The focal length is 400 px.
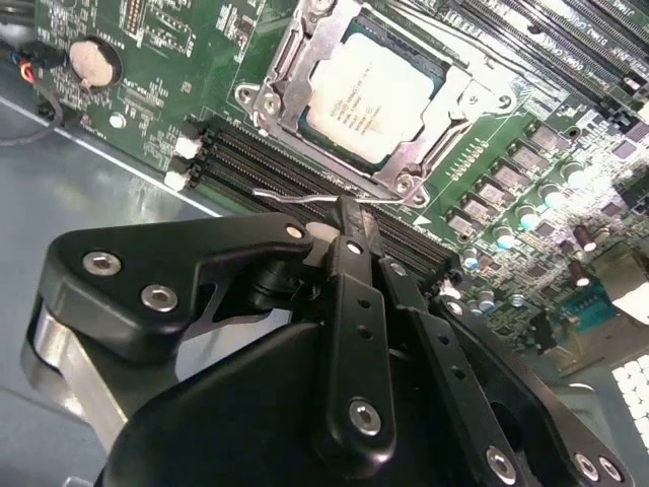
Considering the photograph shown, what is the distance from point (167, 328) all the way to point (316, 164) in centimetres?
13.8

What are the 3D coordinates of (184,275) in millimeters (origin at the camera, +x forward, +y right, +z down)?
(80, -28, 7)

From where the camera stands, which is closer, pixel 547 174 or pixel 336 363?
pixel 336 363

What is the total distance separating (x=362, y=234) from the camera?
14.0 centimetres

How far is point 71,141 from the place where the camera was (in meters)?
0.201

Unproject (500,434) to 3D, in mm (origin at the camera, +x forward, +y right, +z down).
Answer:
(74, 33, 36)

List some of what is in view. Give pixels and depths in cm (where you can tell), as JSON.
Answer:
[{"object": "cpu", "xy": [370, 91], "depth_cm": 16.2}, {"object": "green motherboard", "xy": [173, 61], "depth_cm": 17.7}, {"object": "thin wire lever", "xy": [289, 198]}]

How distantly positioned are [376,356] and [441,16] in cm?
12.9

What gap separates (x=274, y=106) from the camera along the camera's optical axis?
0.175m

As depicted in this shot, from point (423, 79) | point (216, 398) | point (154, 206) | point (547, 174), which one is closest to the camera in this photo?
point (216, 398)

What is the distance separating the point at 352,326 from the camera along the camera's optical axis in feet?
0.279

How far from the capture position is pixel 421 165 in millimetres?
180

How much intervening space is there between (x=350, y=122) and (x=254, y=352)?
121mm

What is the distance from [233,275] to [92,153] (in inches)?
5.89

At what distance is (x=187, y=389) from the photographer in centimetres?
6.5

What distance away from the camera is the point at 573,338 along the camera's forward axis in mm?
214

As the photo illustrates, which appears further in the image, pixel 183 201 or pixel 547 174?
pixel 183 201

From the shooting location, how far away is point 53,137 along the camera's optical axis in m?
0.197
